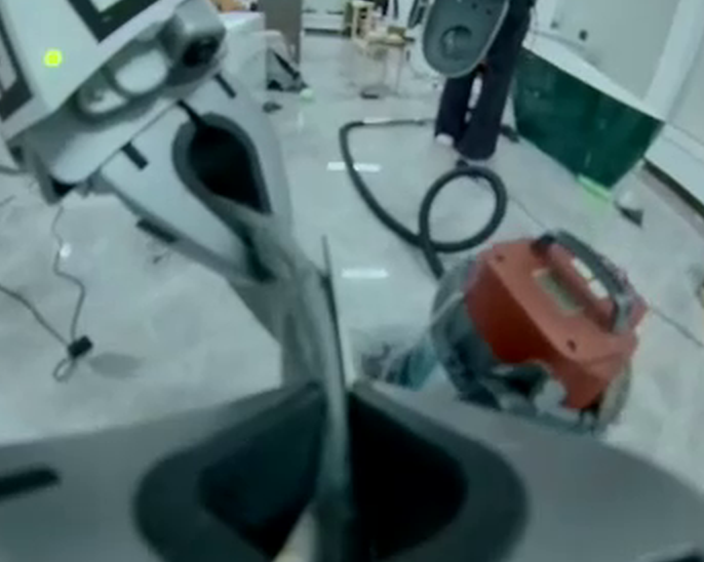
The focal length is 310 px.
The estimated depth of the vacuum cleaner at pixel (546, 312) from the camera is 29.6 centimetres.
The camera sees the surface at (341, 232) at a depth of 103.6 centimetres.
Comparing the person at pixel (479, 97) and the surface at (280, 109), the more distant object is the surface at (280, 109).
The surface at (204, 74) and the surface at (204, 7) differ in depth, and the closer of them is the surface at (204, 7).
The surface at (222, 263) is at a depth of 14.9 centimetres.
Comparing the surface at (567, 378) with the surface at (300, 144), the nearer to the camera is the surface at (567, 378).
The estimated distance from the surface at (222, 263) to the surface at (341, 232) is 90.1 centimetres.
